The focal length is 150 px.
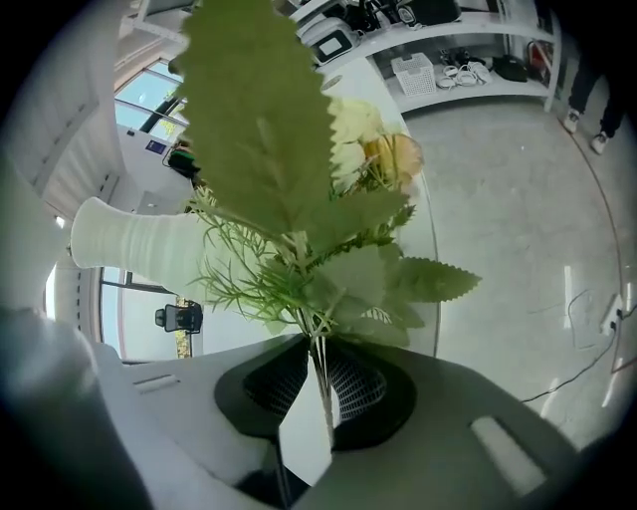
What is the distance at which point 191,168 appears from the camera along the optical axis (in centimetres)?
228.9
